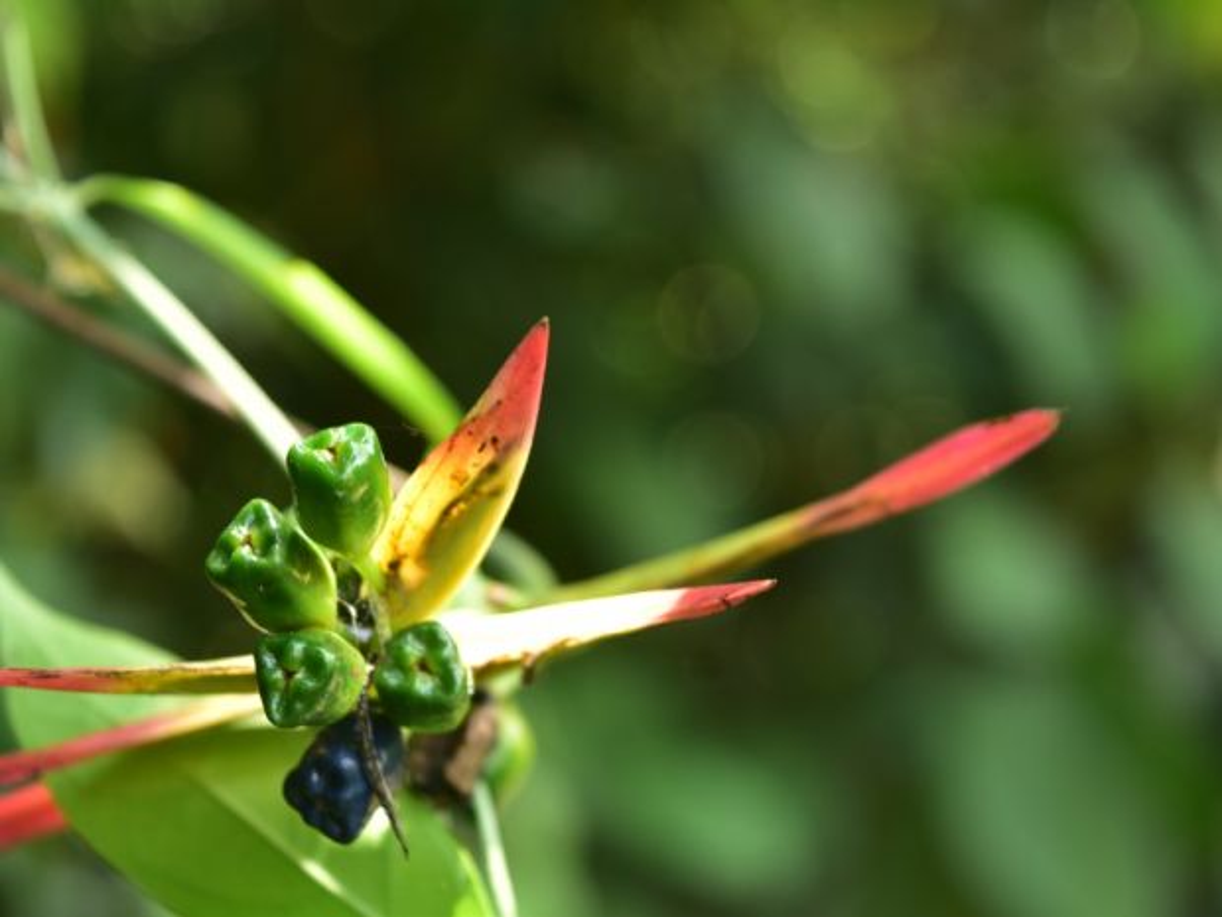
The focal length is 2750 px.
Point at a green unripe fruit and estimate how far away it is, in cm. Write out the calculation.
Pixel: (272, 570)
Edges: (227, 525), (326, 626)
Size in pixels = sqrt((326 - 227)^2 + (626 - 525)^2) = 141 px
True size ≈ 1.0 cm
Depth = focal length * true size / size in pixels = 2750 * 1.0 / 141 = 19.5 cm
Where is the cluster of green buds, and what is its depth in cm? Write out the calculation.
Pixel: (332, 598)
Edges: (288, 456), (407, 728)
Size in pixels = sqrt((407 - 288)^2 + (728 - 456)^2) = 297 px
True size ≈ 2.1 cm
Depth = focal length * true size / size in pixels = 2750 * 2.1 / 297 = 19.4 cm
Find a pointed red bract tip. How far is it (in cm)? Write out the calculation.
Pixel: (935, 470)
Edges: (809, 527), (1059, 415)
Size in pixels = sqrt((1059 - 809)^2 + (527 - 415)^2) = 274 px
True size ≈ 2.3 cm
Depth = focal length * true size / size in pixels = 2750 * 2.3 / 274 = 23.1 cm
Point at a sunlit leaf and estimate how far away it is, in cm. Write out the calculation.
Pixel: (462, 488)
Edges: (395, 622), (544, 322)
Size in pixels = sqrt((544 - 395)^2 + (622 - 322)^2) = 335 px
True size ≈ 2.5 cm
Depth = focal length * true size / size in pixels = 2750 * 2.5 / 335 = 20.5 cm
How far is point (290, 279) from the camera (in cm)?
29.5
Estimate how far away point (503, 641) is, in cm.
20.5
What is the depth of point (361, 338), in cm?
29.3
